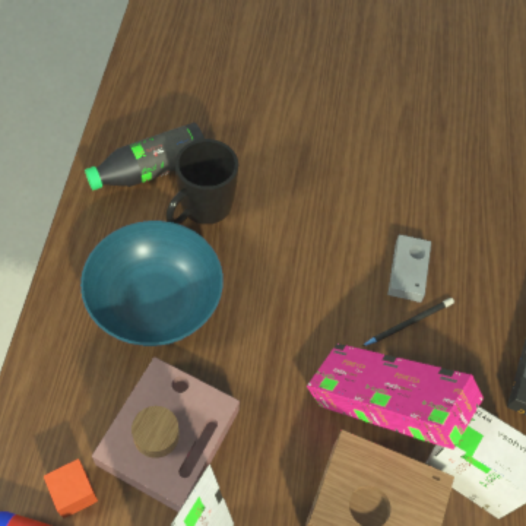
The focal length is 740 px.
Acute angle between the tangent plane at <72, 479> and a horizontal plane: 0 degrees
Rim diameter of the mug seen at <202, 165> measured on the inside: 72 millimetres
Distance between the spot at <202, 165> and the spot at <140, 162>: 83 millimetres
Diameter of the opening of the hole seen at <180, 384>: 20 millimetres
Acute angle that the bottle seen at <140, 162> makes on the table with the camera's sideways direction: 27 degrees
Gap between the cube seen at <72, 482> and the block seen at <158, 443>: 14 millimetres
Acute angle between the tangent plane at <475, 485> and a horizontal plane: 90 degrees
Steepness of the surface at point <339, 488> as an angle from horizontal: 0 degrees
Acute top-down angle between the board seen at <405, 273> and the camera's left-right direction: 78 degrees
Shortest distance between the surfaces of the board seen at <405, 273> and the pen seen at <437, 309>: 14 millimetres
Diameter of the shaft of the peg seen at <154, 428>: 50 millimetres
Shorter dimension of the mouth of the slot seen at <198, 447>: 14 millimetres
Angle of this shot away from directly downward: 30 degrees
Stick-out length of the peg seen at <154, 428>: 25 millimetres
